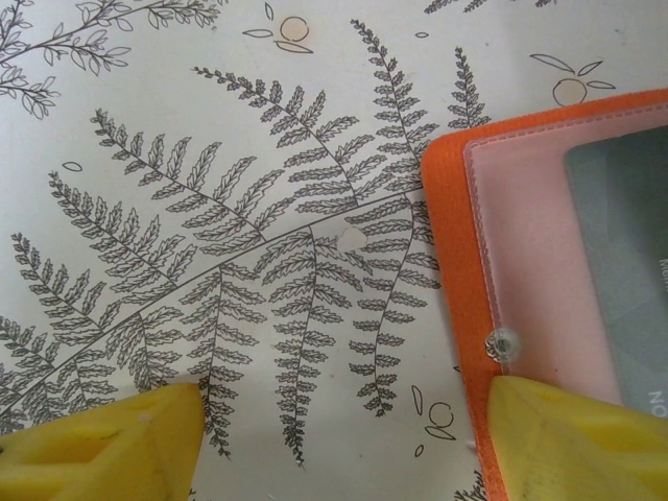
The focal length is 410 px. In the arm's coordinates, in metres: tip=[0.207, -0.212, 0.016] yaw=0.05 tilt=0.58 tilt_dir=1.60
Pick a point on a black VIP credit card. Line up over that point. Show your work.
Black VIP credit card: at (618, 174)
Where the gripper would land: (345, 396)
Offset right in the image: about 0.065 m
Offset up in the image: about 0.051 m
Image right, in the arm's axes = (cos(yaw), sin(yaw)) = (cos(0.05), sin(0.05)) = (0.999, 0.050)
Image up, in the arm's axes = (-sin(yaw), cos(yaw)) = (-0.050, 0.999)
Move = offset right * image right + offset up * image up = 0.065 * (0.999, 0.050) + 0.051 * (-0.050, 0.999) = (0.062, 0.054) m
New position = tip + move = (0.207, -0.212) + (0.062, 0.054) = (0.269, -0.158) m
Distance to move = sqrt(0.062^2 + 0.054^2) = 0.082 m
Lined up before moving (within 0.02 m)? 0.082 >= 0.02, so no
